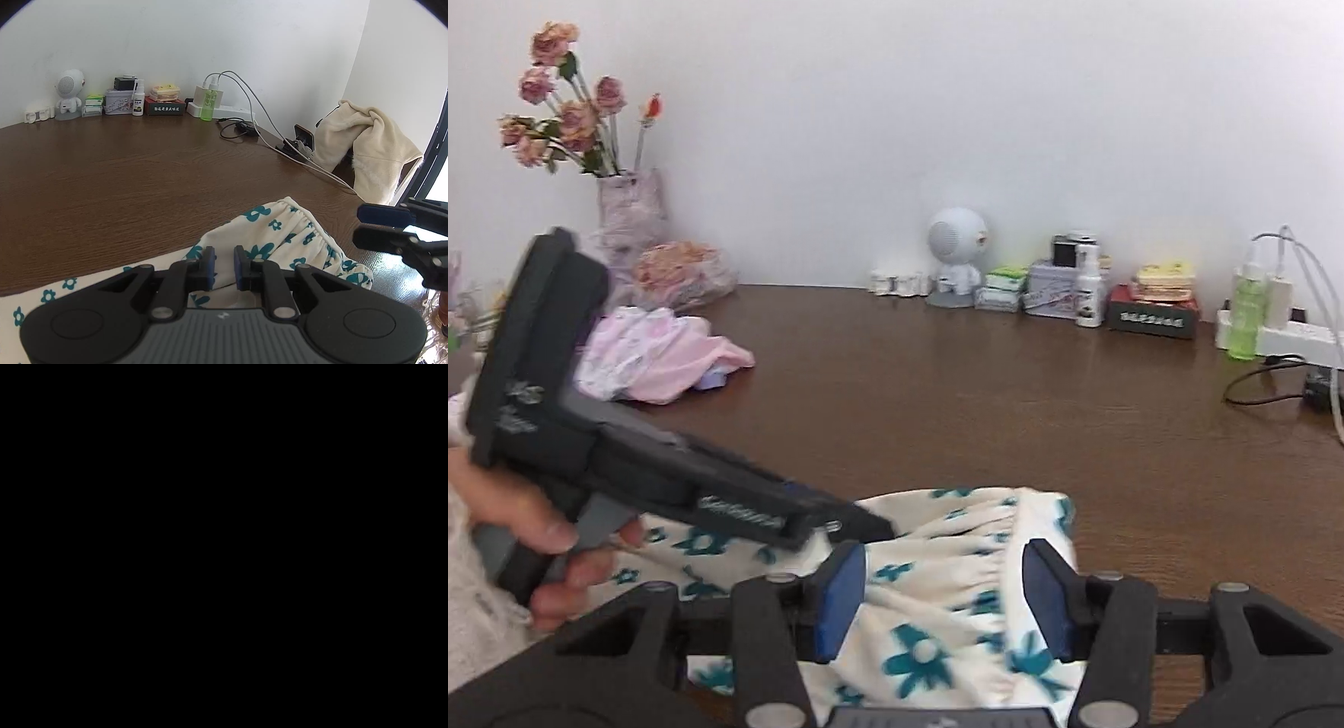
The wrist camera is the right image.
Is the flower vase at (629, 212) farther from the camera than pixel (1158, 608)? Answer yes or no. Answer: yes
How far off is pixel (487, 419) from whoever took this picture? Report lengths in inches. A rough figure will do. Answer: 6
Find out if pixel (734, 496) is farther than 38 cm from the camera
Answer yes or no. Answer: no
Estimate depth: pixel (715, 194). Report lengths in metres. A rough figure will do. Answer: 0.99
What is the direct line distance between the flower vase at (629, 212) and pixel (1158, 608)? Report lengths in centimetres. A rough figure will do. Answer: 109
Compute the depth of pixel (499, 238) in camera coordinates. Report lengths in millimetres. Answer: 1523
